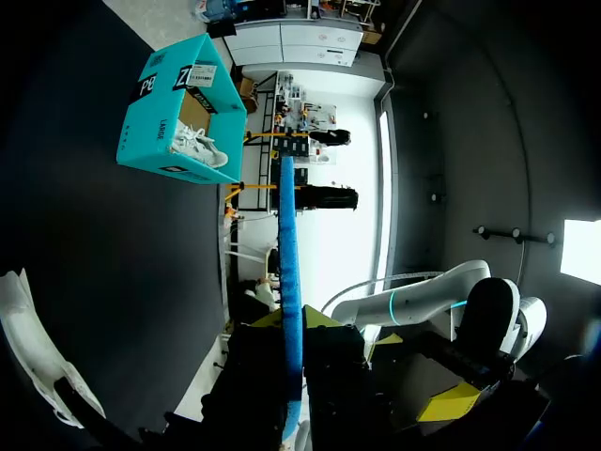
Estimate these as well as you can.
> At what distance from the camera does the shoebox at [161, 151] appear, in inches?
Looks like 9.6 inches.
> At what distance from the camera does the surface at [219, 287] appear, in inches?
Looks like 33.9 inches.
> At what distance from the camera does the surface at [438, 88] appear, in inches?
Looks like 78.1 inches.
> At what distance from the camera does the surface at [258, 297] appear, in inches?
Looks like 87.3 inches.
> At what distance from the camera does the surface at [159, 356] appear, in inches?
Looks like 13.7 inches.
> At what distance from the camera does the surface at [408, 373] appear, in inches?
Looks like 102.8 inches.
